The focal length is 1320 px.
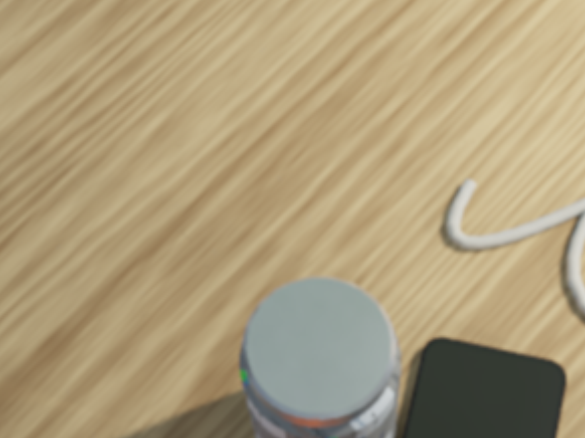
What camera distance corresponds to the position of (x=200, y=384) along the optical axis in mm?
669

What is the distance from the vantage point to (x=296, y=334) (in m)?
0.55

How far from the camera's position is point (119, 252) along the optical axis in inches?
27.71

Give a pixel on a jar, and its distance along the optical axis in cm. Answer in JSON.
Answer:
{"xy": [322, 380], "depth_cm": 54.3}

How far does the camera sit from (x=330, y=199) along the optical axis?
2.334 ft

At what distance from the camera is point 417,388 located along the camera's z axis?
0.65m
